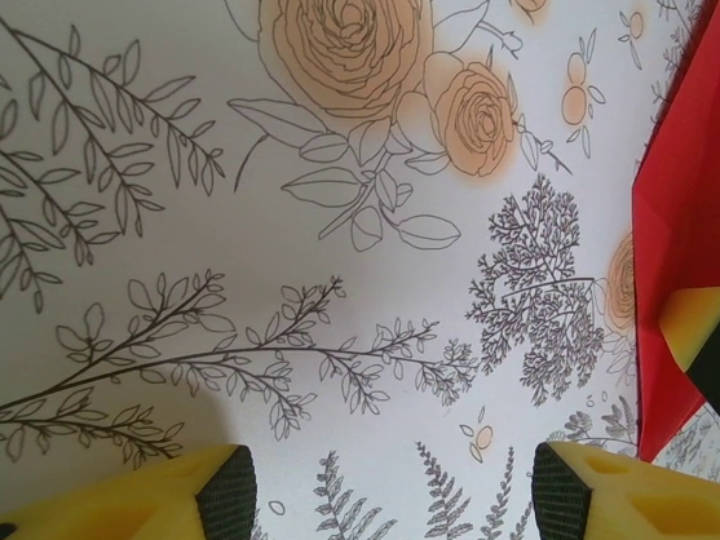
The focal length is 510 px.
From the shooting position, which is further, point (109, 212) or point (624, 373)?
point (624, 373)

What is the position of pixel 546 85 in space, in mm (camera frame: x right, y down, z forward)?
(51, -51, 137)

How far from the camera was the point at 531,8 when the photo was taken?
0.129 meters

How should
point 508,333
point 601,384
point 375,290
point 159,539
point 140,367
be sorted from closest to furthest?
1. point 159,539
2. point 140,367
3. point 375,290
4. point 508,333
5. point 601,384

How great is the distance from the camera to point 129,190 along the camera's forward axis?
0.265 ft

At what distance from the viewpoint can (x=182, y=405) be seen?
0.300 feet

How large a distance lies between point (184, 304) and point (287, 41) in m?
0.050

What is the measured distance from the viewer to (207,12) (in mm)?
83

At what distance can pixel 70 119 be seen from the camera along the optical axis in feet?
0.245

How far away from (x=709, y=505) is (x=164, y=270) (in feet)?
0.289

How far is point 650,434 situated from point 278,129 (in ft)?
0.704

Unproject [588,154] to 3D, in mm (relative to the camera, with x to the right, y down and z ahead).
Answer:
(72, -36, 156)

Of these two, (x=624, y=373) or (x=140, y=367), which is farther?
(x=624, y=373)

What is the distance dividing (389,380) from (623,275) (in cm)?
11.3

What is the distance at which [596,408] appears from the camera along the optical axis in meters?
0.188

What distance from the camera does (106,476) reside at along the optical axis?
8.5 centimetres

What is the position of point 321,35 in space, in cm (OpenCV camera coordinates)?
(-0.7, -4.4, 9.5)

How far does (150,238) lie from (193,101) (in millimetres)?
24

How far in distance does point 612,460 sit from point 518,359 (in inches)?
2.93

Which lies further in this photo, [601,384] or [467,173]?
[601,384]

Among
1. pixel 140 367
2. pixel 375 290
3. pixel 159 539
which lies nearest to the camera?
pixel 159 539

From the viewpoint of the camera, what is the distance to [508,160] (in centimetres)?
13.3

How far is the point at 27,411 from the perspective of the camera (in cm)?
7.7
